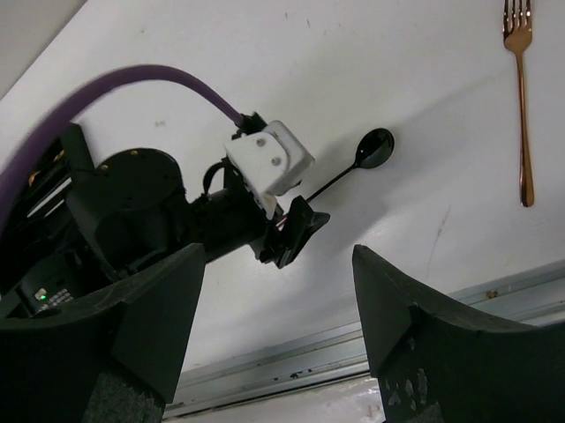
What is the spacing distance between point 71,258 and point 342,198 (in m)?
0.287

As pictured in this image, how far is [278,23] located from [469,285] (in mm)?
400

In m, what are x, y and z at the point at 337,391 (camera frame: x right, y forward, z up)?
(0.058, 0.425, -0.226)

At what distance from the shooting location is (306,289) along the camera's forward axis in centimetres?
44.7

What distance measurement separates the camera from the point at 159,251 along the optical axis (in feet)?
0.803

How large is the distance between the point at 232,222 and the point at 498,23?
33.2cm

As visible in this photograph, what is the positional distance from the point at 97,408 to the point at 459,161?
0.377 meters

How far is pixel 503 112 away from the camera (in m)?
0.346

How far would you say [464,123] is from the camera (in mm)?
362

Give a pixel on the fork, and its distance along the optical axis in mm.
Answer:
(520, 87), 337 mm

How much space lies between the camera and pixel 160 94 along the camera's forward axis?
1.837 feet

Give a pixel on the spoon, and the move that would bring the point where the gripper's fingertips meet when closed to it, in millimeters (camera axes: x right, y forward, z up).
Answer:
(375, 149), offset (101, 238, 86)

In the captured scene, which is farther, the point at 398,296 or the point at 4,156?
the point at 4,156

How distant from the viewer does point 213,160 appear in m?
0.512

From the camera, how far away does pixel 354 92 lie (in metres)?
0.415

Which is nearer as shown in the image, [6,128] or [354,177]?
[354,177]

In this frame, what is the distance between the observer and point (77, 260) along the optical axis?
25.6cm

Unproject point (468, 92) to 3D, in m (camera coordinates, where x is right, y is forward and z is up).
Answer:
(0.186, 0.360, 0.123)

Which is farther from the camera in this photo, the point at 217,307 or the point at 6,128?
the point at 6,128
